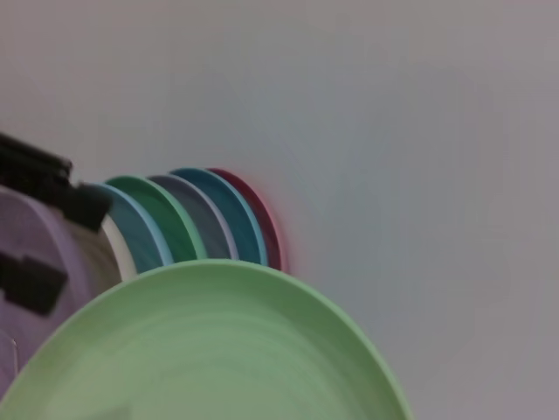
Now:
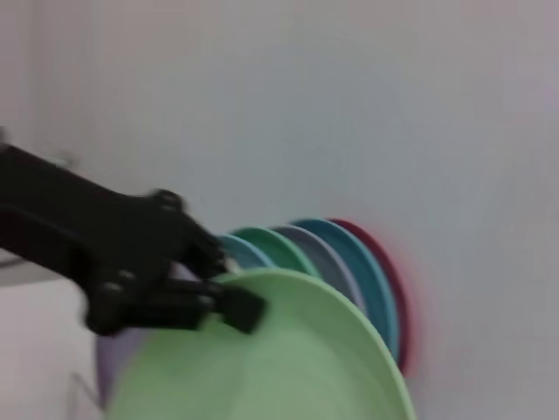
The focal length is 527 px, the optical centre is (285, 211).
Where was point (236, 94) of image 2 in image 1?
[107, 36]
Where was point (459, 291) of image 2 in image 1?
[322, 228]
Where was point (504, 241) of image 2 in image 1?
[358, 180]
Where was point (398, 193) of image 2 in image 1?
[268, 138]
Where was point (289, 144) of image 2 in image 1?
[164, 90]
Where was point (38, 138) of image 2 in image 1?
out of view
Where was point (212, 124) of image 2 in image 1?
[84, 69]
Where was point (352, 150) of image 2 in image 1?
[224, 97]
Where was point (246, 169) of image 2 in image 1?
[122, 116]
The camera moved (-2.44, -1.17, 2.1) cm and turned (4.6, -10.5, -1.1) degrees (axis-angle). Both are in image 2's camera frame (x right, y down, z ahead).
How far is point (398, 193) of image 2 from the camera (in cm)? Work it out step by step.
In image 1: (268, 138)
Lens distortion: small
With the camera's turn undone = (268, 138) rotated by (-4.6, 10.5, 1.1) degrees = (366, 181)
Disparity in x = 366 - 398 = -32 px
Pixels from centre = 366 - 285 = 81 px
Depth = (focal length * move right - pixels from centre * move ahead) / disparity = (527 * (-2.44) - 81 * 2.1) / (-32) = (-1285.88 - 170.1) / (-32) = -1455.98 / (-32) = 45.5 cm
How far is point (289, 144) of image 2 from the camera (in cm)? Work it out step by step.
In image 1: (164, 90)
Lens distortion: small
With the camera's turn undone = (164, 90) rotated by (-4.6, 10.5, 1.1) degrees = (266, 135)
Disparity in x = 266 - 289 = -23 px
Pixels from centre = 266 - 285 = -19 px
Depth = (focal length * move right - pixels from centre * move ahead) / disparity = (527 * (-2.44) - (-19) * 2.1) / (-23) = (-1285.88 - (-39.9)) / (-23) = -1245.98 / (-23) = 54.2 cm
